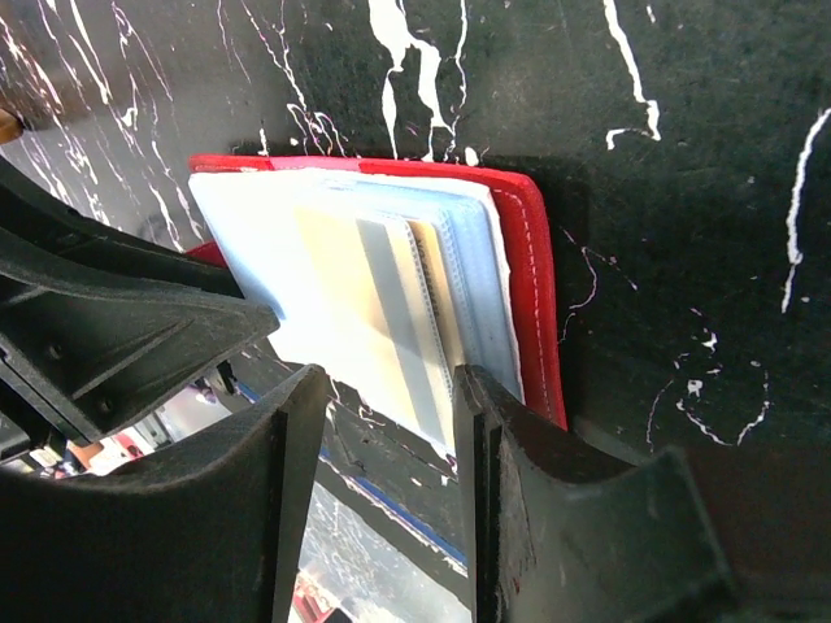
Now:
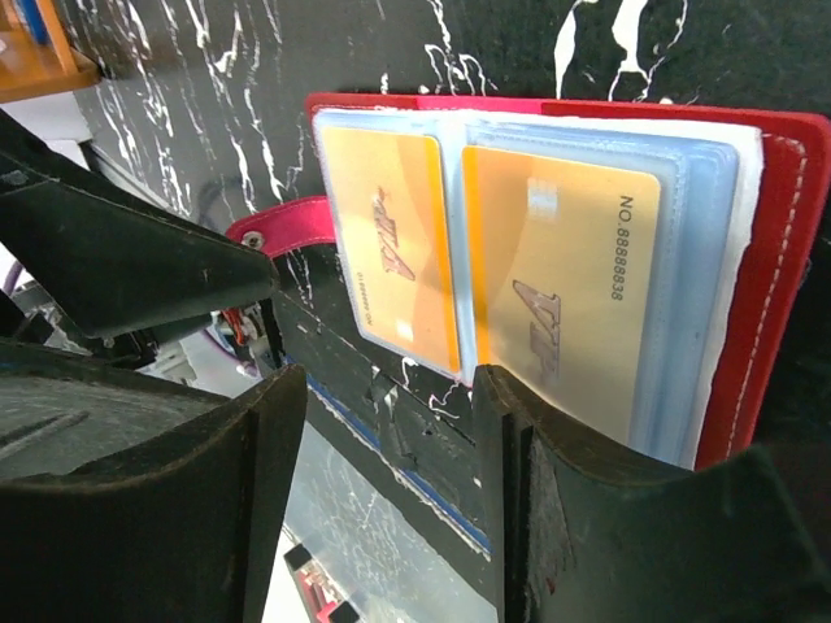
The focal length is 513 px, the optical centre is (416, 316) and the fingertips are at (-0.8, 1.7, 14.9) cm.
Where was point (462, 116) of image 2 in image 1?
[307, 174]
